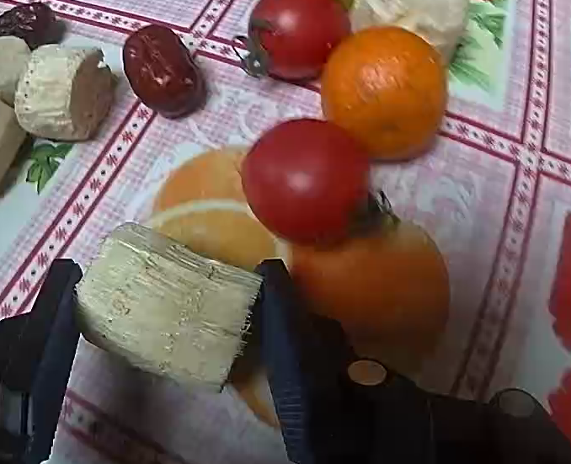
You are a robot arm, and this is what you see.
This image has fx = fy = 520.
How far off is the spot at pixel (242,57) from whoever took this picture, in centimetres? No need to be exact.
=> approx. 17 cm
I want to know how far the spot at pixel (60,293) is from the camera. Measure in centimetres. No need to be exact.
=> approx. 10 cm
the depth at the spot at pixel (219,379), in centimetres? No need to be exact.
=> approx. 10 cm
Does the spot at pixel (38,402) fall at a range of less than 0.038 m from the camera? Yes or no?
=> no
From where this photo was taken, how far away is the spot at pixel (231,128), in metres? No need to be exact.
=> approx. 0.16 m
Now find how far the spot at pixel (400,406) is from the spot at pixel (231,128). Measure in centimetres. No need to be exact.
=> approx. 10 cm
